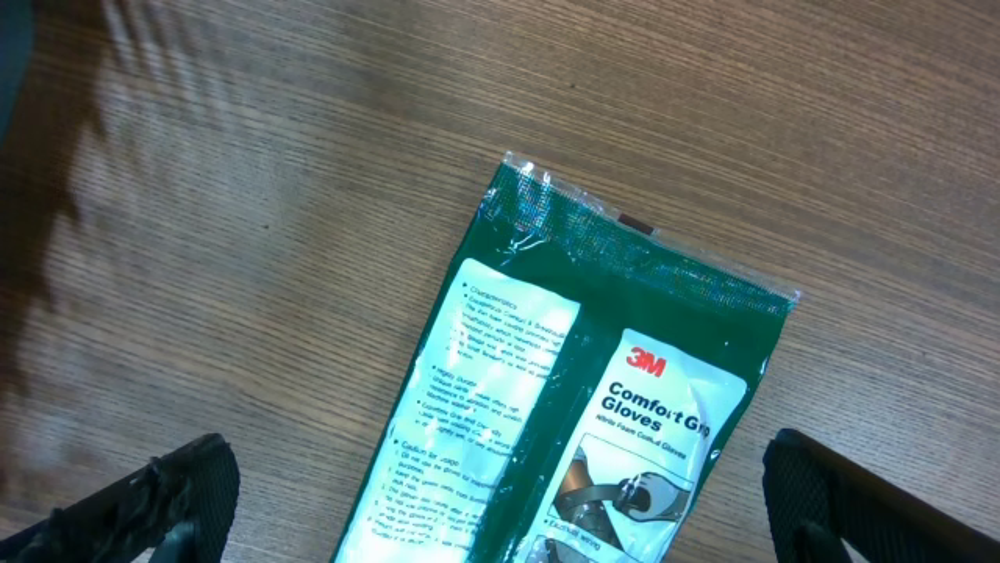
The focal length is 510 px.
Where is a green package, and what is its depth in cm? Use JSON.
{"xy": [599, 338], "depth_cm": 20.8}
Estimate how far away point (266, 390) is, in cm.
21.3
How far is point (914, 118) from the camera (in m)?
0.23
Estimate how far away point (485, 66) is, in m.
0.21
